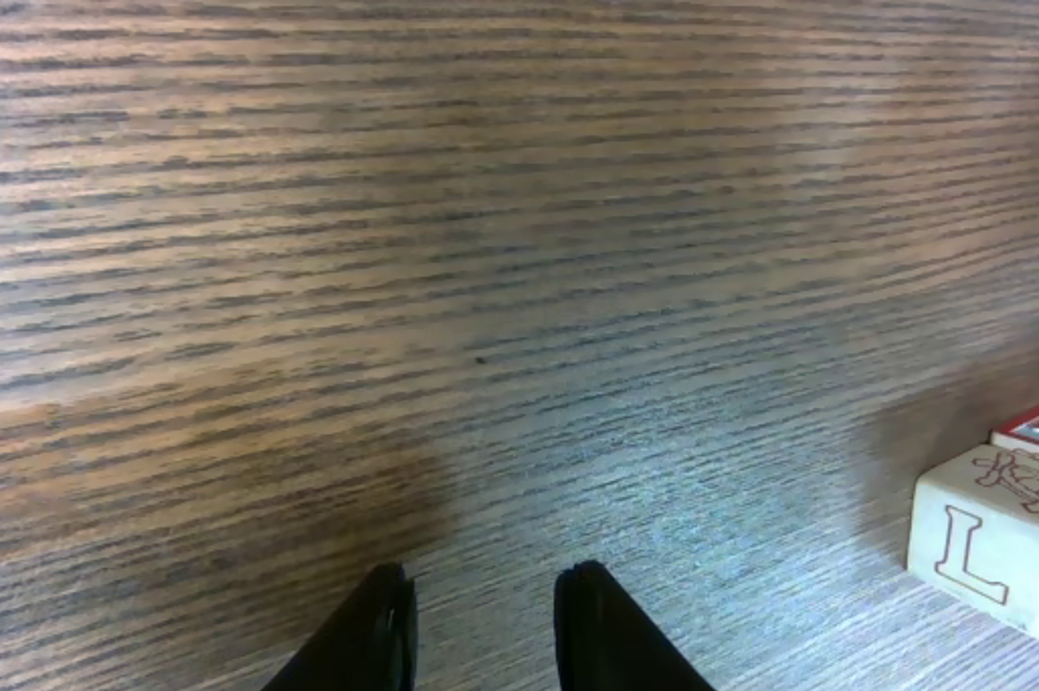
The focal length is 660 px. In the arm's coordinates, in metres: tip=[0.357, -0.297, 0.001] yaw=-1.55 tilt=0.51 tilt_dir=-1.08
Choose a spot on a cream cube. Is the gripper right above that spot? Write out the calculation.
Cream cube: pixel (1015, 518)
Spot straight below the gripper: (454, 557)
Offset right in the picture ≈ 0.127 m
Offset up in the picture ≈ -0.011 m, after correcting for the viewing angle (in raw pixels, the point is above the landing spot)
Picture right, in the arm's axes = (cos(yaw), sin(yaw)) = (cos(-1.55), sin(-1.55)) = (0.021, -1.000)
Picture up, in the arm's axes = (-sin(yaw), cos(yaw)) = (1.000, 0.021)
Move = offset right × picture right + offset up × picture up = 0.127 × (0.021, -1.000) + (-0.011) × (1.000, 0.021) = (-0.008, -0.127) m
New position = tip + move = (0.357, -0.297) + (-0.008, -0.127) = (0.349, -0.424) m
Length of the move = √((-0.008)² + (-0.127)²) = 0.127 m
Lined up (within 0.02 m)? 0.127 ≥ 0.02, so no
